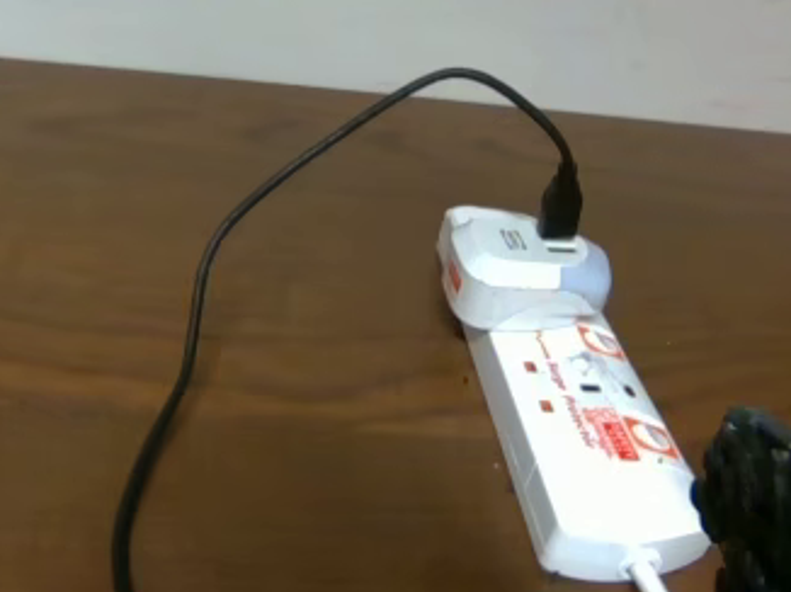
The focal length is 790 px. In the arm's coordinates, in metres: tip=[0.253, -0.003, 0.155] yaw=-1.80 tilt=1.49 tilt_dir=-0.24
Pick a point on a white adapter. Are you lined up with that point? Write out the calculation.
White adapter: pixel (598, 464)
Where the gripper would land if lowered straight down: below the picture
Error right in the picture ≈ 0.126 m
Error up in the picture ≈ 0.139 m
Picture right, in the arm's axes = (cos(yaw), sin(yaw)) = (cos(-1.80), sin(-1.80)) = (-0.227, -0.974)
Picture up, in the arm's axes = (-sin(yaw), cos(yaw)) = (0.974, -0.227)
Move = error right × picture right + error up × picture up = 0.126 × (-0.227, -0.974) + 0.139 × (0.974, -0.227) = (0.107, -0.154) m
Target = tip + move = (0.253, -0.003) + (0.107, -0.154) = (0.360, -0.157) m
Length of the move = √(0.107² + (-0.154)²) = 0.188 m
Lined up (within 0.02 m)? 0.188 ≥ 0.02, so no
